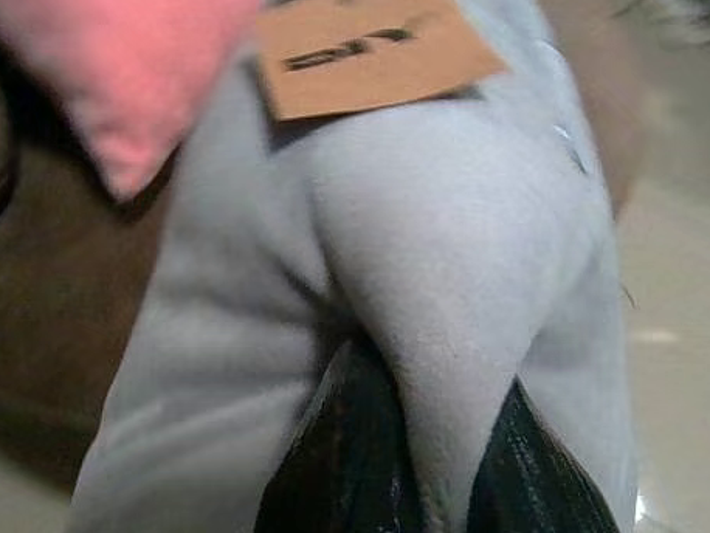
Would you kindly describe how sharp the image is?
Somewhat blurry and grainy
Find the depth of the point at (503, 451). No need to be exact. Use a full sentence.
By my estimate, the point at (503, 451) is 6 centimeters from the camera.
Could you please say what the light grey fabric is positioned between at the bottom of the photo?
The light grey fabric is bunched between the two black gripper fingers.
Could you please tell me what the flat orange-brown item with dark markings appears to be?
A cardboard tag or card
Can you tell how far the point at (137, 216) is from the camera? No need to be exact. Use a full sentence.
The z-distance from the camera to the point at (137, 216) is 42 centimeters.
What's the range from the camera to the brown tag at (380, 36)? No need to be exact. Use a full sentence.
Seen from the camera, the brown tag at (380, 36) lies at a depth of 14 centimeters.
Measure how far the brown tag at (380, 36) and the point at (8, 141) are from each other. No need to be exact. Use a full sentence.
Taking depth into account, the brown tag at (380, 36) and the point at (8, 141) are 37 centimeters apart.
